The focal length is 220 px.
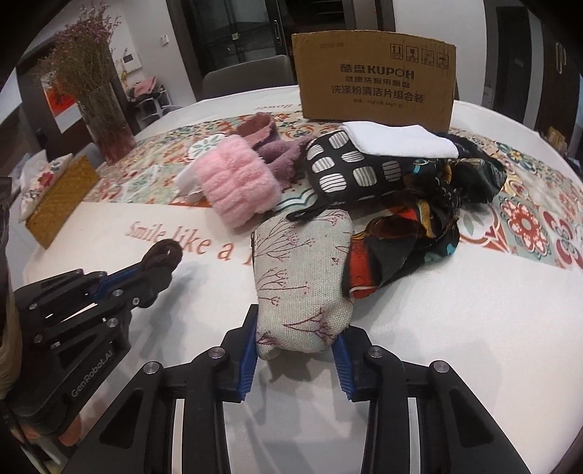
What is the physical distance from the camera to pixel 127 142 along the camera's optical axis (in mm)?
465

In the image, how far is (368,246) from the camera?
10.7cm

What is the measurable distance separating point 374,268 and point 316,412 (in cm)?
8.4

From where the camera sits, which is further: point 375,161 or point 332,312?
point 375,161

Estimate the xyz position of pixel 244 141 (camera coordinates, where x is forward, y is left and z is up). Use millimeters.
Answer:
(161, 40, 87)

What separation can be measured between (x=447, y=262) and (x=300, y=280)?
0.382 feet

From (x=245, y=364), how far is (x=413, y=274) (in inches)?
4.77

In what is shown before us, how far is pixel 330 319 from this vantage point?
0.091 metres

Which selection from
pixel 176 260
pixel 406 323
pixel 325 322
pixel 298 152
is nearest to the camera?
pixel 325 322

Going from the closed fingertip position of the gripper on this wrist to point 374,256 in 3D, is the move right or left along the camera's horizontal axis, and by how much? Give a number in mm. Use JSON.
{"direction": "right", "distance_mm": 38}

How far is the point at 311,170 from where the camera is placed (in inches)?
6.55

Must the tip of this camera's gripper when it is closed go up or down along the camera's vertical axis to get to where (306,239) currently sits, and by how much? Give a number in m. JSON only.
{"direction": "up", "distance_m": 0.043}

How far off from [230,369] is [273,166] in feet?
0.605

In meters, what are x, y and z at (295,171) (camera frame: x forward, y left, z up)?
(0.210, -0.001, 0.077)

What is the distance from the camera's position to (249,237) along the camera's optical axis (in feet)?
0.599

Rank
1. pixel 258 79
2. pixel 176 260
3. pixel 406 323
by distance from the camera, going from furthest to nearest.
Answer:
1. pixel 258 79
2. pixel 176 260
3. pixel 406 323

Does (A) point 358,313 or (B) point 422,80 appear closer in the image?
(A) point 358,313

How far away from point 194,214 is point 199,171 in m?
0.068

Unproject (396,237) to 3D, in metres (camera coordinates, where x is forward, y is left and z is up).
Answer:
(0.113, -0.055, 0.008)

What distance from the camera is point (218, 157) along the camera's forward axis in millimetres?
160

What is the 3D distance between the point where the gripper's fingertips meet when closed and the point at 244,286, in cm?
4.6

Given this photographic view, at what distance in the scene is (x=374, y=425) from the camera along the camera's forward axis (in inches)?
1.87

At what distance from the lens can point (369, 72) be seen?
0.723 ft

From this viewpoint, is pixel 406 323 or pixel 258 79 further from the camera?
pixel 258 79

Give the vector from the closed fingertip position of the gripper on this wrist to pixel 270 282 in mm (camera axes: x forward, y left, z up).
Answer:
(-19, 13, 21)

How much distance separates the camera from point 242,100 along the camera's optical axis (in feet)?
1.716

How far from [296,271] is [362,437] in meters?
0.098
